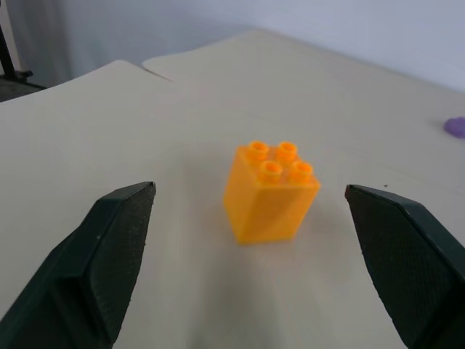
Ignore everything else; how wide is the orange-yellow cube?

around 5.4 cm

